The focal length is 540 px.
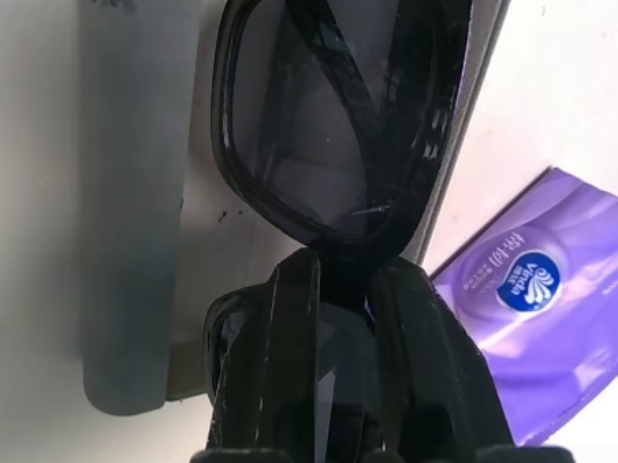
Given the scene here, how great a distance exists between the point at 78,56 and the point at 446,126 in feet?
0.285

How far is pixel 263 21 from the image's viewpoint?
0.374 feet

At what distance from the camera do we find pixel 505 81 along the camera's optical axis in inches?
8.51

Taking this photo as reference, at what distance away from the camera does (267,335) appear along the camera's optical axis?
9.6 cm

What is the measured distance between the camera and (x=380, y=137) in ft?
0.375

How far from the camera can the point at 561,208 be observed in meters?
0.243

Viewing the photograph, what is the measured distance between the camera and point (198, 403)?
21.5 cm

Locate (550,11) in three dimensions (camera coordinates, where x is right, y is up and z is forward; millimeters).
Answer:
(94, 86, 210)

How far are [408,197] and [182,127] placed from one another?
0.053m

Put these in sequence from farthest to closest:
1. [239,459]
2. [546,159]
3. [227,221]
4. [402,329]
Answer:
[546,159], [227,221], [402,329], [239,459]

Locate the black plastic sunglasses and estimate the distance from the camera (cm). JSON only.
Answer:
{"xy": [337, 100], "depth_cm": 11.6}

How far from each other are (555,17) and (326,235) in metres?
0.154

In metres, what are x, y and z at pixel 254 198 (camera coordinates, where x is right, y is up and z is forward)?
(-0.012, 0.008, 0.125)

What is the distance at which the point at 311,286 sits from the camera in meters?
0.110

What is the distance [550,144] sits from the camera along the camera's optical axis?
0.840 ft

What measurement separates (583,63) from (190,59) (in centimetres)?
19.4

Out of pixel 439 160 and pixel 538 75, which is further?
pixel 538 75

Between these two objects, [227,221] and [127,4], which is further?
[227,221]
